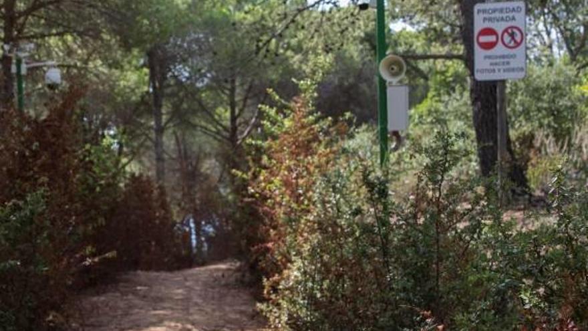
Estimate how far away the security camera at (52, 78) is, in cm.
1209.4
